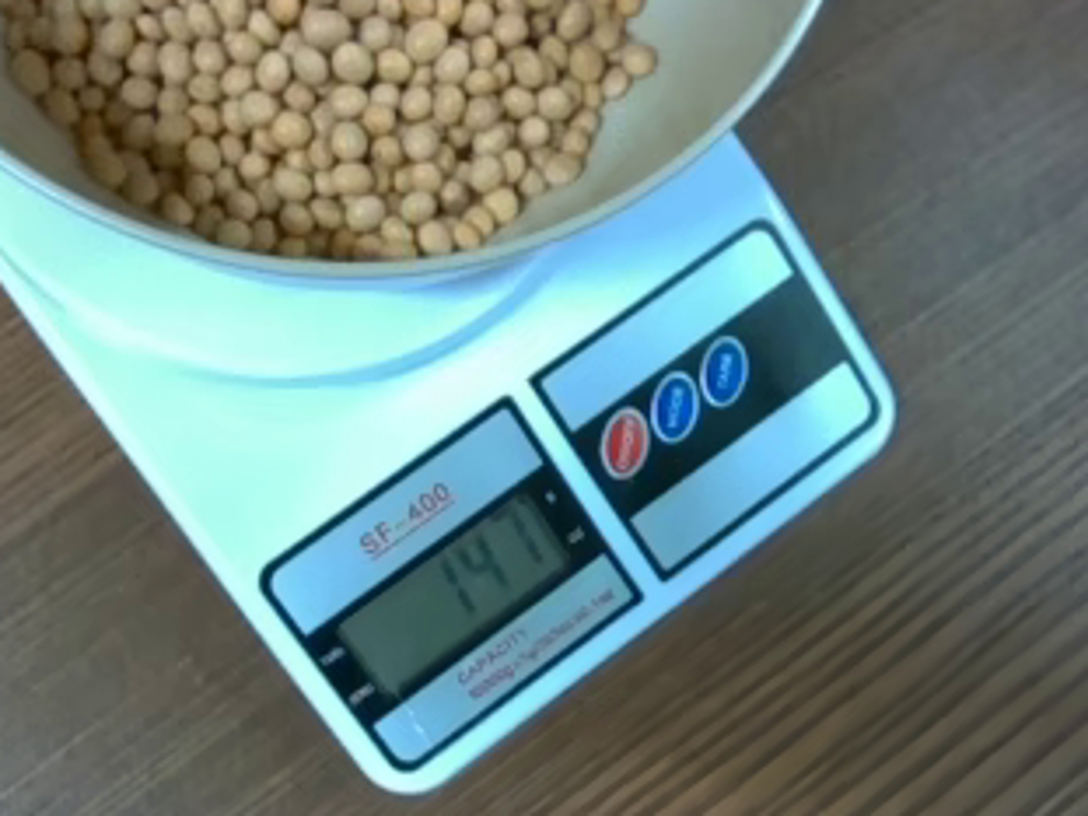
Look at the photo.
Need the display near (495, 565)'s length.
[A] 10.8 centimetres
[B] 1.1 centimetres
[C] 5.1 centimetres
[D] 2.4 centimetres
C
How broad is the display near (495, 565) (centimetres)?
2.0 centimetres
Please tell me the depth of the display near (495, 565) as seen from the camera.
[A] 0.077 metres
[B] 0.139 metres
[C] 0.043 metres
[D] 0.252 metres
D
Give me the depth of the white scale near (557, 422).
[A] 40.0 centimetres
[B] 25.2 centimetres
B
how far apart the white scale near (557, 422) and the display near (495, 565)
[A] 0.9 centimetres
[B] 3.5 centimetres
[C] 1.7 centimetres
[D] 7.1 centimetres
B
